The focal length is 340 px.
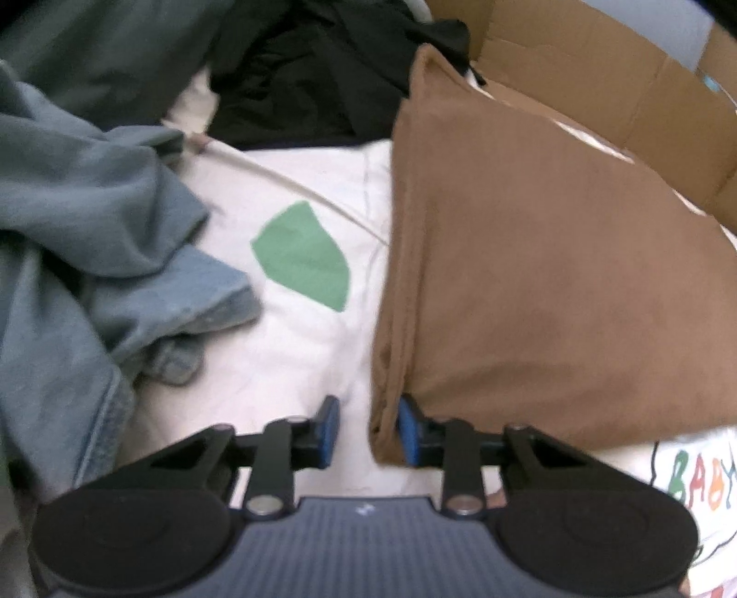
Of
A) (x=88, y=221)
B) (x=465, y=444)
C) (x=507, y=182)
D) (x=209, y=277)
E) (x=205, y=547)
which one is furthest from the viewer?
(x=507, y=182)

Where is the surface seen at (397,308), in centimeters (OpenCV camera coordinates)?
(1.7, -0.8, 17.9)

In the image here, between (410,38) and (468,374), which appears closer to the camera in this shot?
(468,374)

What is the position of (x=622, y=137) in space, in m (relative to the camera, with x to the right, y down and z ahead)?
(0.454, -0.331, 0.403)

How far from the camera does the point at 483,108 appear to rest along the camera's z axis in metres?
0.275

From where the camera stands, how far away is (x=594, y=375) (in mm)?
181

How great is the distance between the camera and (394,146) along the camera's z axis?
23.7cm

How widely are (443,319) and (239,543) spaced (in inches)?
6.11

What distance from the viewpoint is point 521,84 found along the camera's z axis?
0.442 meters

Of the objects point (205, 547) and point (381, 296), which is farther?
point (381, 296)

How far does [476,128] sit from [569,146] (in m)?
0.131

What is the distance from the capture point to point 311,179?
23.1cm

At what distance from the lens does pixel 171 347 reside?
6.08 inches

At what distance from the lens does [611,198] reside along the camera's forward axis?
0.880 ft

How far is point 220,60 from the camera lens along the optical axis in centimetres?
23.4

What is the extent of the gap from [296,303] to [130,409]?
104 millimetres

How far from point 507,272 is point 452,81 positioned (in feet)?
0.706

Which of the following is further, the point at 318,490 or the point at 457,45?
the point at 457,45

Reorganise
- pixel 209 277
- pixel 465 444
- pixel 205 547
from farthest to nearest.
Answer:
pixel 209 277, pixel 465 444, pixel 205 547

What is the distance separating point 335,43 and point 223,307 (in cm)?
27.5

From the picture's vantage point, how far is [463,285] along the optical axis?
194 mm

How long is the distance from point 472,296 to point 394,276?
0.047 m

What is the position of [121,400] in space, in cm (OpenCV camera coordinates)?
(-10.5, 3.3, 11.7)
